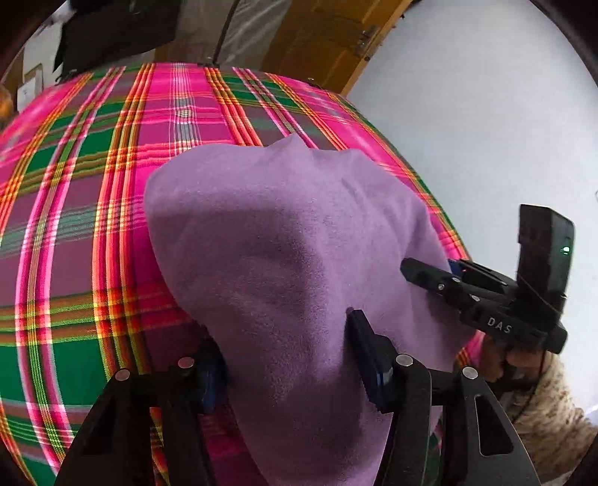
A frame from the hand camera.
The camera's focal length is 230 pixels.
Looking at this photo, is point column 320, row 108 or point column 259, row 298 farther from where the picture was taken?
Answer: Point column 320, row 108
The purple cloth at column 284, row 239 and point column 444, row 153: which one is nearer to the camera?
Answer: The purple cloth at column 284, row 239
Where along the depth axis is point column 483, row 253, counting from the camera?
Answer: 0.722 m
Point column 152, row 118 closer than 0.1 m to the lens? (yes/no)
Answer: No
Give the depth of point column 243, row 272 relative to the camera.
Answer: 0.100 m
